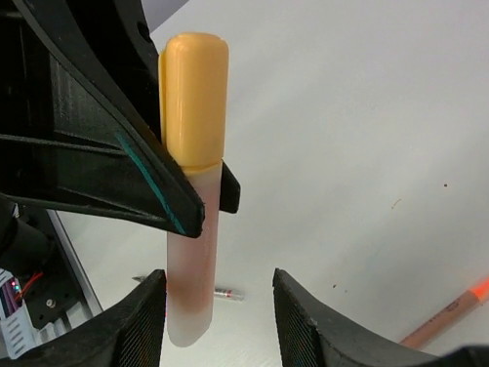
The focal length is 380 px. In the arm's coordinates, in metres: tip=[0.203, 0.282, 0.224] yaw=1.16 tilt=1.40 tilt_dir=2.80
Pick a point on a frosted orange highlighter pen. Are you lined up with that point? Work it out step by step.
Frosted orange highlighter pen: pixel (193, 60)
Where the gripper would land if it went straight down: (218, 280)
Gap right in the image ≈ 0.019 m (measured in the arm's xy plane; from this camera angle, the point appears left of the landing spot)
Gap up in the image ≈ 0.041 m
Image right, in the arm's axes = (cos(yaw), sin(yaw)) = (cos(1.16), sin(1.16)) = (0.399, 0.917)
Image up, in the arm's axes = (-sin(yaw), cos(yaw)) = (-0.917, 0.399)
Move = gap right × image right + gap up × image up = 0.019 × (0.399, 0.917) + 0.041 × (-0.917, 0.399) = (-0.030, 0.034) m
New position = tip + move = (0.203, 0.282) + (-0.030, 0.034) = (0.173, 0.316) m
Distance to move = √((-0.030)² + 0.034²) = 0.045 m
Lined up (within 0.02 m)? 0.045 ≥ 0.02, so no
